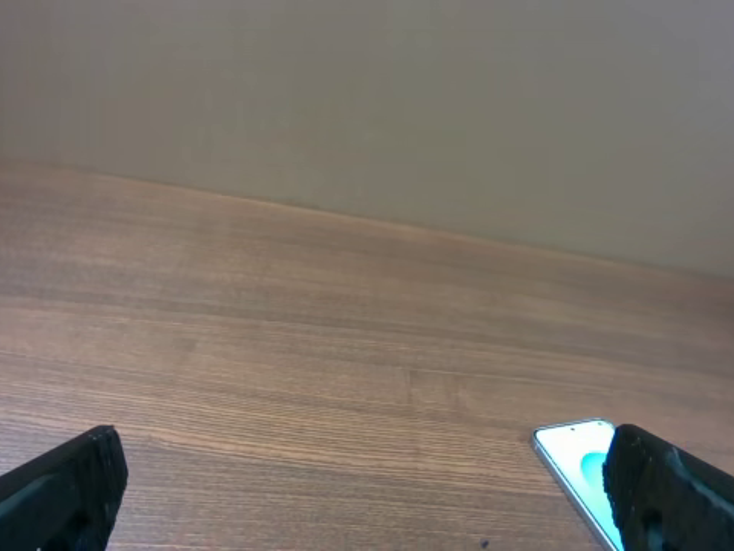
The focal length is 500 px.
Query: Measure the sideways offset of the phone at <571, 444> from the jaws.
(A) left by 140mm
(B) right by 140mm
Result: (B) right by 140mm
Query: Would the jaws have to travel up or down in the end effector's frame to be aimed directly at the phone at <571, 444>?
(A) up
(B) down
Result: (B) down
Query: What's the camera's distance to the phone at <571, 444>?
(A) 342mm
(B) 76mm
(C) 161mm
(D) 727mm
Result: (A) 342mm
